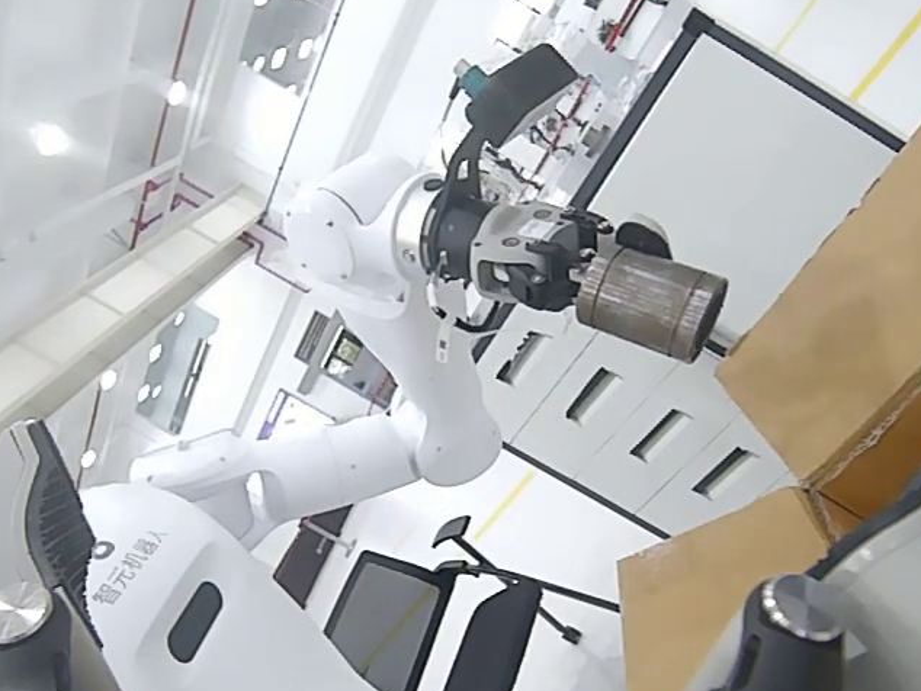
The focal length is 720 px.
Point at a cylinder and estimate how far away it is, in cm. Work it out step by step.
Pixel: (660, 305)
Endpoints: (583, 277), (714, 323)
Apparent size = sqrt((714 - 583)^2 + (323 - 277)^2) = 139 px
Real size ≈ 7.5 cm
Distance from the camera = focal length * real size / apparent size = 720 * 7.5 / 139 = 38.8 cm
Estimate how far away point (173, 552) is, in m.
0.483
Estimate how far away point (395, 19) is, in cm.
548.5
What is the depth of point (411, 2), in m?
5.418
